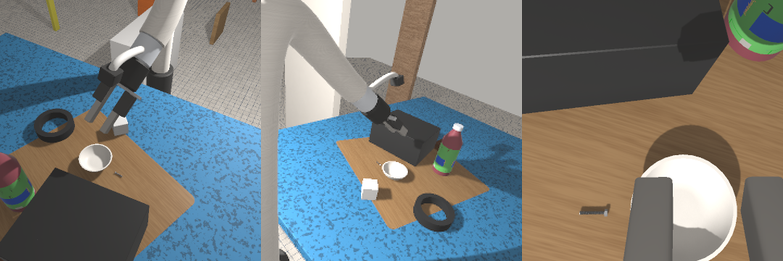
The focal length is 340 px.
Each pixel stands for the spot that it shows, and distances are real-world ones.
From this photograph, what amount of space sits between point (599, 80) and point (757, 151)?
15.3 centimetres

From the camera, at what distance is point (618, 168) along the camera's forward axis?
0.275 meters

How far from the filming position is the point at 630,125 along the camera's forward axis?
0.285m

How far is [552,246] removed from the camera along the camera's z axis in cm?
25.5

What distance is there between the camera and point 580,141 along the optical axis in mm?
277

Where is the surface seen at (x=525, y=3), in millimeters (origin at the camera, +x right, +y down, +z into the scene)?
(-71, -71, 196)

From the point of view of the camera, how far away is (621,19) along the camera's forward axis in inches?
7.94

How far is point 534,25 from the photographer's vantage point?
0.193m

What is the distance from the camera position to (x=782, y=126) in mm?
305

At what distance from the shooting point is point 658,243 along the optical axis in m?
0.100

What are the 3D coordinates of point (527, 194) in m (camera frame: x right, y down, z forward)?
(-0.093, 0.048, 0.261)

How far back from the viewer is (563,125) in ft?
0.912

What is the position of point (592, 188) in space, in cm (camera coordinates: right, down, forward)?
(-4.7, 4.5, 26.9)
